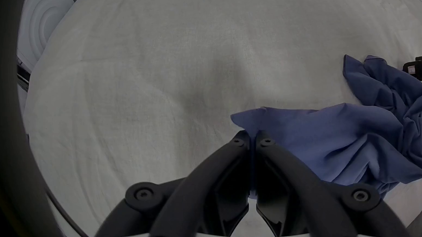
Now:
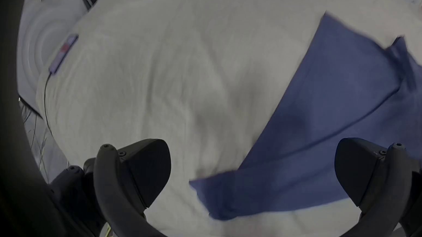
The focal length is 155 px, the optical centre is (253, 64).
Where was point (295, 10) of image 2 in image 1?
[197, 45]
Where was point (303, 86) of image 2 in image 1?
hidden
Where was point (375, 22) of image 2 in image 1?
[325, 13]
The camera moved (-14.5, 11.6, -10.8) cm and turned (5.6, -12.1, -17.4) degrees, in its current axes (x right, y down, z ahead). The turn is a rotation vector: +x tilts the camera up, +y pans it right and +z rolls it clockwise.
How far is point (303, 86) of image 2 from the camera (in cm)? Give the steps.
Match in image 1: hidden, so can't triangulate
Estimated depth ≈ 24.9 cm
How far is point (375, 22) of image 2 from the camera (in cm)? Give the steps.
Match in image 1: (325, 13)
Lens distortion: too large to triangulate
Estimated depth ≈ 40.5 cm
